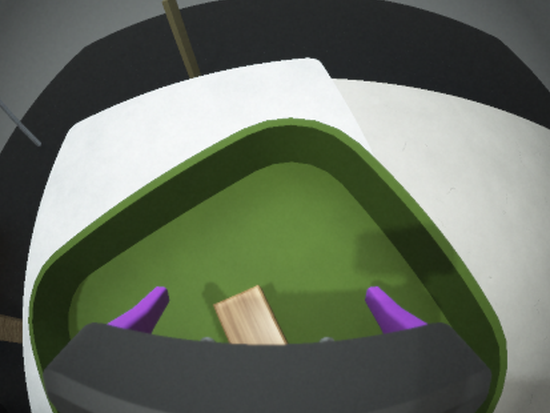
Camera-to-block seen at <249, 319> range? In mm, please. Tell me briefly.
About 121 mm.

Which object has the greater depth, the point at <398, 233> or the tray seen at <278, 237>? Tell me briefly.
the tray seen at <278, 237>

Quick one: depth of the point at <163, 149>? In mm, please. Tell me briefly.
Approximately 211 mm.

